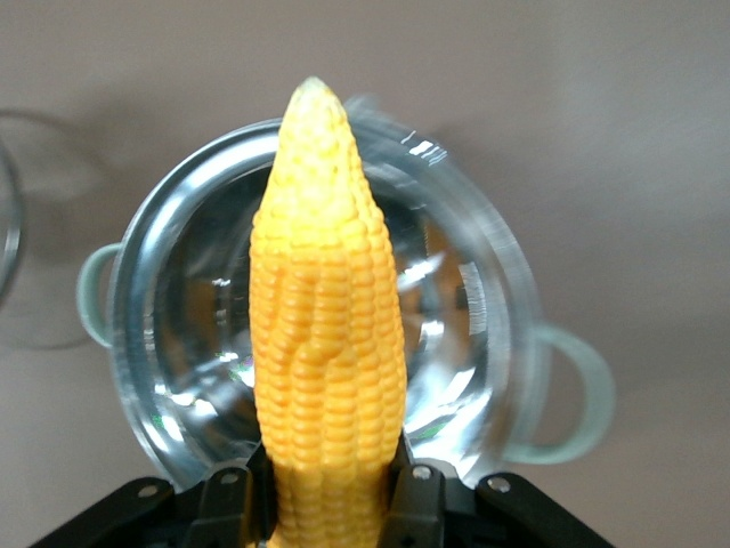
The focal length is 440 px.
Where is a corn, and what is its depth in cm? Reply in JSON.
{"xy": [325, 313], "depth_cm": 10.8}
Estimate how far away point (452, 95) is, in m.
0.32
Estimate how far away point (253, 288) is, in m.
0.12
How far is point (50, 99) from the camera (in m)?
0.40
